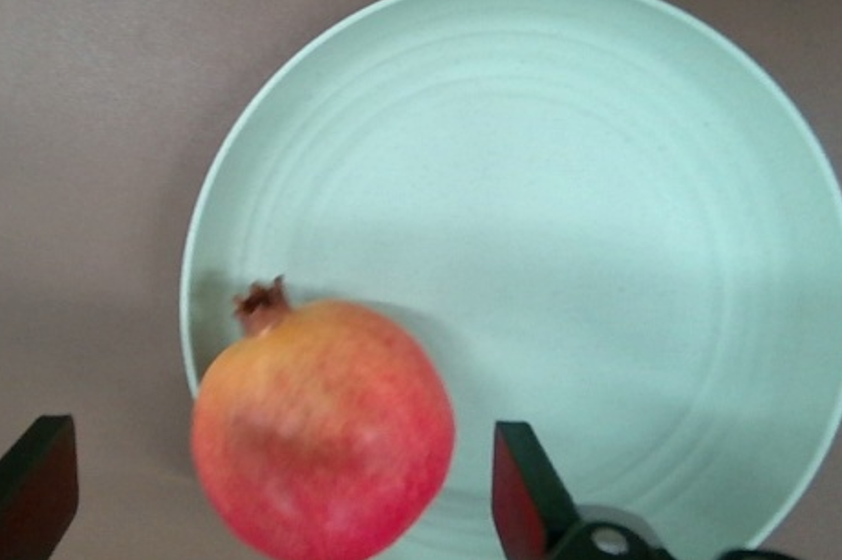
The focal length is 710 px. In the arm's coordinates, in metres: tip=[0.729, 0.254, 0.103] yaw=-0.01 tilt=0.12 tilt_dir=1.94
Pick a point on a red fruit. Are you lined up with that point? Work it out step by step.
Red fruit: at (323, 427)
Going straight down, the gripper lands at: (302, 397)
Offset right in the picture ≈ 0.006 m
Offset up in the picture ≈ -0.008 m
Picture right, in the arm's axes = (cos(yaw), sin(yaw)) = (cos(-0.01), sin(-0.01)) = (1.000, -0.010)
Picture up, in the arm's axes = (-sin(yaw), cos(yaw)) = (0.010, 1.000)
Move = offset right × picture right + offset up × picture up = 0.006 × (1.000, -0.010) + (-0.008) × (0.010, 1.000) = (0.006, -0.008) m
Goal = tip + move = (0.729, 0.254) + (0.006, -0.008) = (0.735, 0.246) m
Length of the move = √(0.006² + (-0.008)²) = 0.010 m
Lined up (within 0.02 m)? 0.010 < 0.02, so yes
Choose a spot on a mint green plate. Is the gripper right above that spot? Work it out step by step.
Mint green plate: at (535, 165)
Going straight down, the gripper lands at: (302, 397)
Offset right in the picture ≈ 0.080 m
Offset up in the picture ≈ 0.063 m
Picture right, in the arm's axes = (cos(yaw), sin(yaw)) = (cos(-0.01), sin(-0.01)) = (1.000, -0.010)
Picture up, in the arm's axes = (-sin(yaw), cos(yaw)) = (0.010, 1.000)
Move = offset right × picture right + offset up × picture up = 0.080 × (1.000, -0.010) + 0.063 × (0.010, 1.000) = (0.081, 0.062) m
Goal = tip + move = (0.729, 0.254) + (0.081, 0.062) = (0.810, 0.316) m
Length of the move = √(0.081² + 0.062²) = 0.102 m
Lined up (within 0.02 m)? 0.102 ≥ 0.02, so no
